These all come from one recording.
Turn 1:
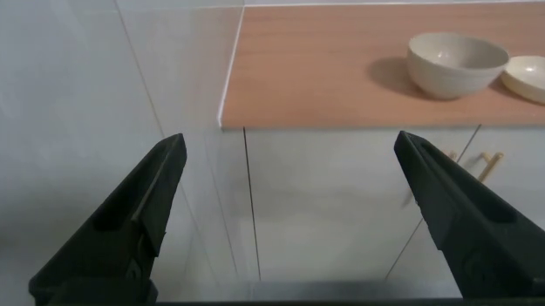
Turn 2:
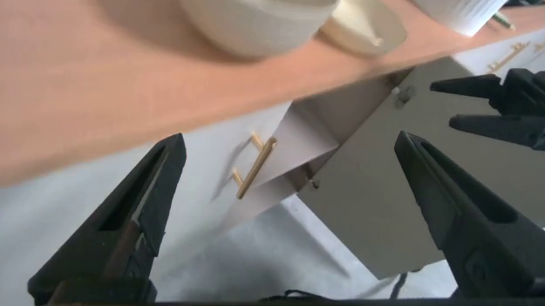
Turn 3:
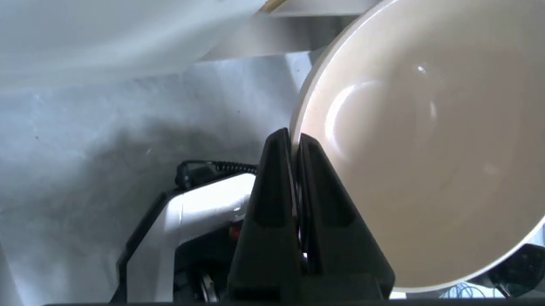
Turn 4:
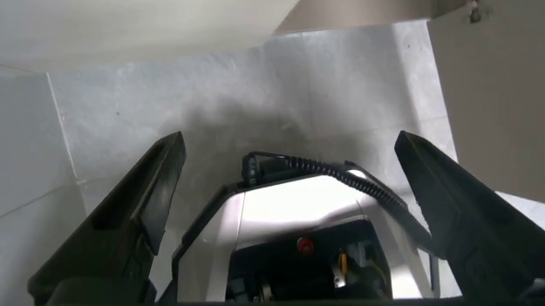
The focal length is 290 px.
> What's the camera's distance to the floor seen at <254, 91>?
647 millimeters.
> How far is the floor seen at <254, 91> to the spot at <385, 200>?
362 millimeters.
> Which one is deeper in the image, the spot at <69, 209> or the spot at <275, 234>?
The spot at <69, 209>.
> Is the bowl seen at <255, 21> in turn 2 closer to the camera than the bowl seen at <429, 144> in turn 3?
No.
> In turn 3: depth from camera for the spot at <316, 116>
156 millimeters.
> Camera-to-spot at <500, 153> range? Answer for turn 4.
564 millimeters.
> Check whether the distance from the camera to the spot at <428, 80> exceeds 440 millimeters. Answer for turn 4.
Yes.
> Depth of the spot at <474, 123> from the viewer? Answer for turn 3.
179 millimeters.
